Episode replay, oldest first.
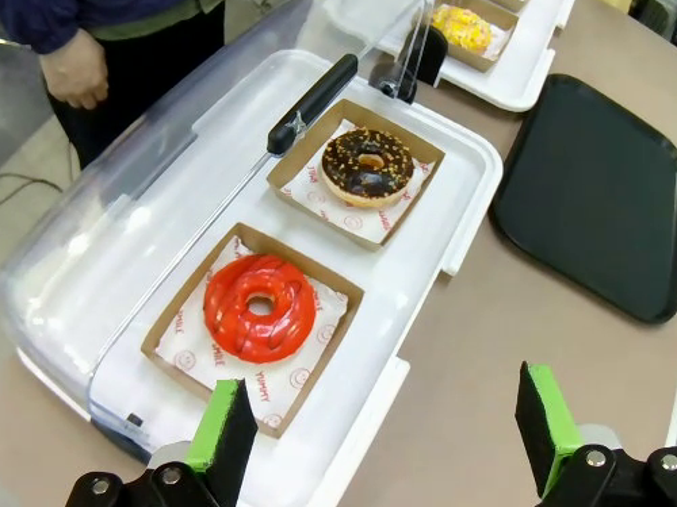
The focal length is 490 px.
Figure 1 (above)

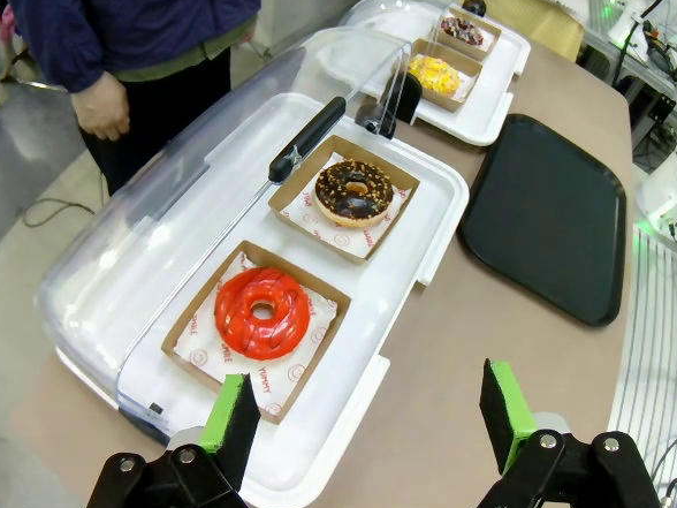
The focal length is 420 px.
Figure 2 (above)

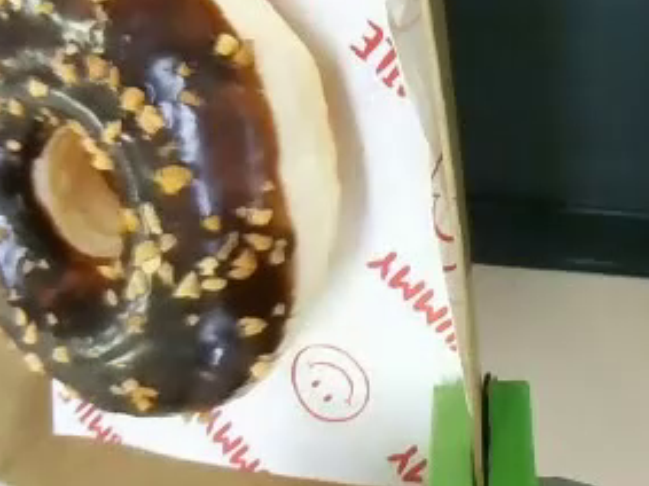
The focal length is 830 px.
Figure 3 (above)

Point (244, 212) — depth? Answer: Around 12 centimetres
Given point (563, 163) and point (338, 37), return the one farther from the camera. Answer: Point (563, 163)
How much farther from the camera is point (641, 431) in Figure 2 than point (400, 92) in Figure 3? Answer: 39 centimetres
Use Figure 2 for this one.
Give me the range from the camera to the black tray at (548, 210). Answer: Around 56 centimetres
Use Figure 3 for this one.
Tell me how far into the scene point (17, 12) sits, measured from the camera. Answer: Around 12 centimetres
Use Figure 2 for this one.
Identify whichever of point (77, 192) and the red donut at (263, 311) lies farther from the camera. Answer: Point (77, 192)
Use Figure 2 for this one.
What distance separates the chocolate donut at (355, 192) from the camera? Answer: Around 49 centimetres
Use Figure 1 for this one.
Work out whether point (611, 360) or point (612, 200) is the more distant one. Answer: Point (612, 200)
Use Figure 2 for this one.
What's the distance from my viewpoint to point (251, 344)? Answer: Around 37 centimetres
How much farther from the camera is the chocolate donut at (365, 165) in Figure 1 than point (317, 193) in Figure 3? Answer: 35 centimetres
